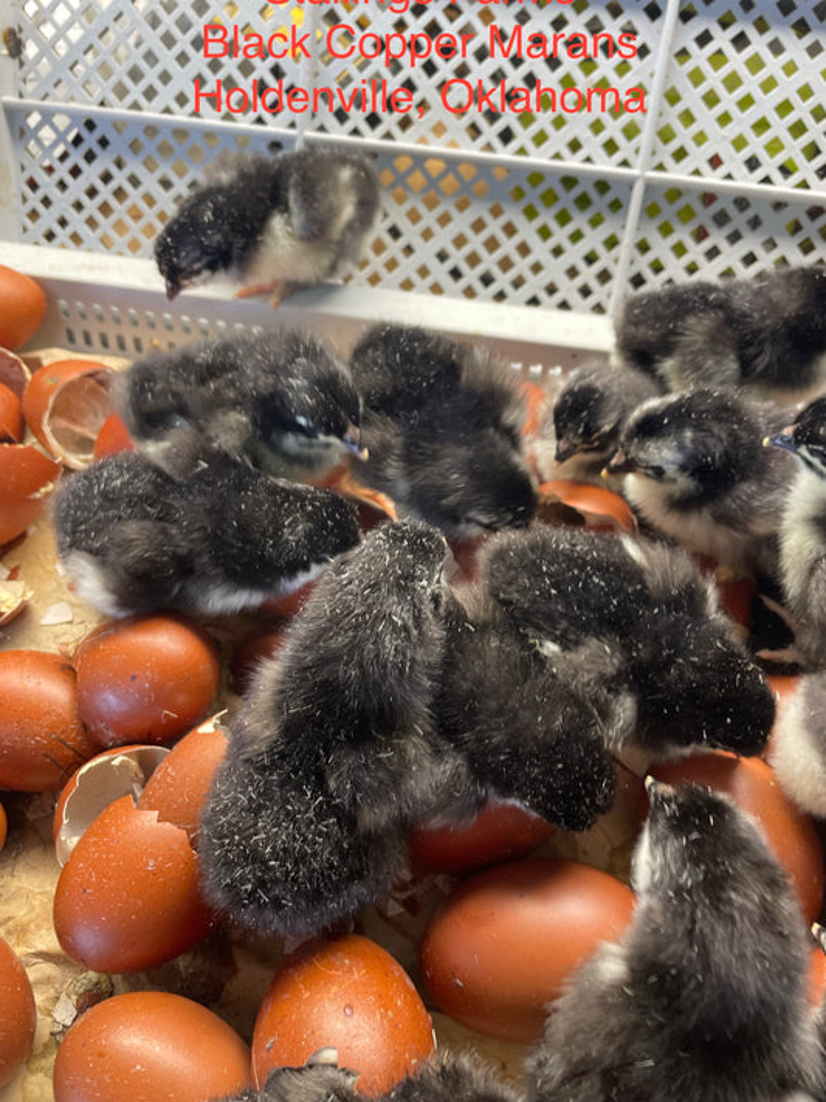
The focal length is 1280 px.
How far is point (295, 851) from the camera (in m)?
0.30
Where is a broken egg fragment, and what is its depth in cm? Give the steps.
Position in the image: (129, 893)
Edge pixels: (115, 971), (144, 811)
Span in pixels = sqrt((144 - 115)^2 + (971 - 811)^2) = 163 px
Physical span ≈ 4.1 cm
Distance from the camera = focal length * physical span / span in pixels = 1280 * 4.1 / 163 = 32.2 cm
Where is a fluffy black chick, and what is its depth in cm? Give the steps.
Position in the image: (337, 746)
Edge pixels: (265, 932), (417, 526)
Span in pixels = sqrt((417 - 265)^2 + (932 - 526)^2) = 434 px
Physical span ≈ 10.4 cm
Distance from the camera = focal length * physical span / span in pixels = 1280 * 10.4 / 434 = 30.7 cm
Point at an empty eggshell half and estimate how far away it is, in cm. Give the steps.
Position in the image: (101, 791)
Edge pixels: (55, 836), (163, 746)
Span in pixels = sqrt((163 - 55)^2 + (836 - 746)^2) = 141 px
Physical span ≈ 4.0 cm
Distance from the camera = focal length * physical span / span in pixels = 1280 * 4.0 / 141 = 36.3 cm
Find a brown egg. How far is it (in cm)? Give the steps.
Position in the image: (518, 941)
Edge pixels: (436, 1003), (608, 874)
Span in pixels = sqrt((608 - 436)^2 + (1003 - 874)^2) = 215 px
Physical span ≈ 5.2 cm
Distance from the camera = focal length * physical span / span in pixels = 1280 * 5.2 / 215 = 31.0 cm
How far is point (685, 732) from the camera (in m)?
0.33
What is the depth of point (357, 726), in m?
0.31
